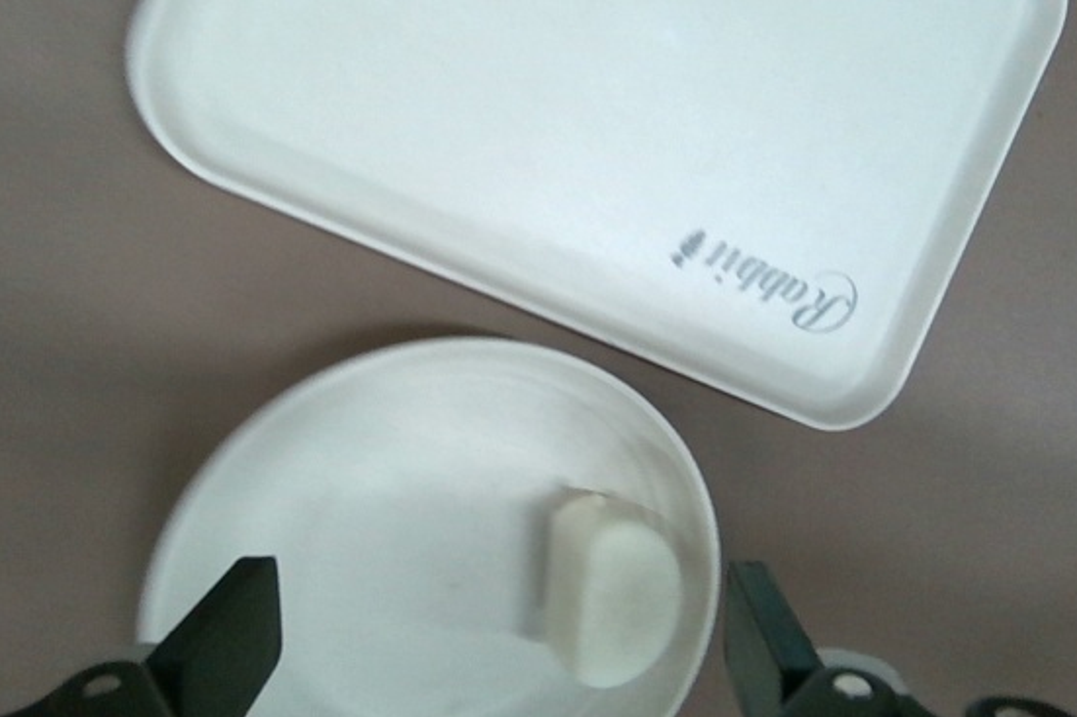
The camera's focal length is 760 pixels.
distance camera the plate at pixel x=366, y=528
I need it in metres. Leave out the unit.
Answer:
0.263
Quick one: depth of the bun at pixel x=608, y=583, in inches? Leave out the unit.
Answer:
10.1
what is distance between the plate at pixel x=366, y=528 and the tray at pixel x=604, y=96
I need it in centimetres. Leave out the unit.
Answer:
17.2
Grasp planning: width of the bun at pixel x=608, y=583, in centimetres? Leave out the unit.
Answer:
4.9
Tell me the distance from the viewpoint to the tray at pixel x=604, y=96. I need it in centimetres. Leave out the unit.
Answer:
26.5
